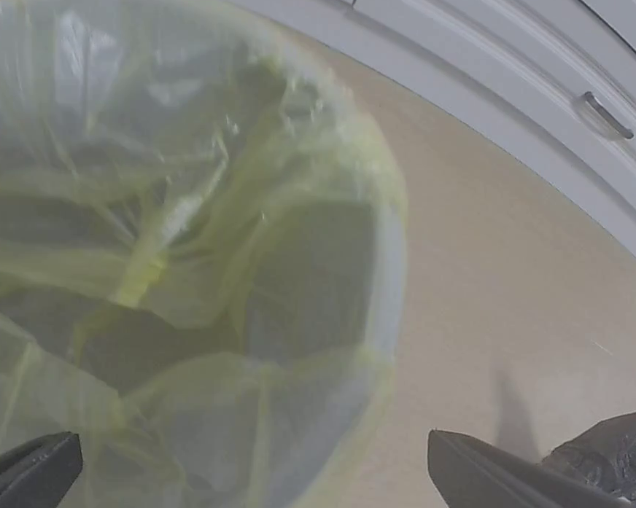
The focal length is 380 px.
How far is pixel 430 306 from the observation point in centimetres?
43.3

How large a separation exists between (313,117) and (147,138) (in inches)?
3.14

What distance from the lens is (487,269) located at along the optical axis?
494 millimetres

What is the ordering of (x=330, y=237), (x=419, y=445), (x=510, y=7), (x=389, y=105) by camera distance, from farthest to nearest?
(x=389, y=105), (x=510, y=7), (x=419, y=445), (x=330, y=237)

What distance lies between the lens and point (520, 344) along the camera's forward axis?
46.9cm

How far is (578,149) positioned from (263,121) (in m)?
0.612

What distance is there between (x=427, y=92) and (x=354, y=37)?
144 mm

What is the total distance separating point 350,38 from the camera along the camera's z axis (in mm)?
536

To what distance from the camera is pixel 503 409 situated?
42.0 cm

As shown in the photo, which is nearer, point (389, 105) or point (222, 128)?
point (222, 128)

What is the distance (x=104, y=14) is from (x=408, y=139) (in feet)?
1.534

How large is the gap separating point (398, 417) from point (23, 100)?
0.395m

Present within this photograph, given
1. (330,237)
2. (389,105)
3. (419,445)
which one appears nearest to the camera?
(330,237)

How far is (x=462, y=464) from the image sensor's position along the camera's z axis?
8.2cm

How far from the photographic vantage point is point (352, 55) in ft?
1.842

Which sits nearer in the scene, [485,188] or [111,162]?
[111,162]

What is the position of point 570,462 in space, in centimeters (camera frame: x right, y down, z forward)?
(25.3, 19.8, 31.4)

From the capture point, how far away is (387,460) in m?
0.344

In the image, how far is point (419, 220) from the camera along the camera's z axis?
1.573 feet

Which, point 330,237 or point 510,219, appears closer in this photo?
point 330,237

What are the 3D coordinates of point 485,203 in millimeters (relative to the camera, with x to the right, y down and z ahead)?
(248, -73, 545)

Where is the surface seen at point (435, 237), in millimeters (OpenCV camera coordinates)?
(148, -20, 477)

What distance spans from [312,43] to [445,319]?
44.6 centimetres
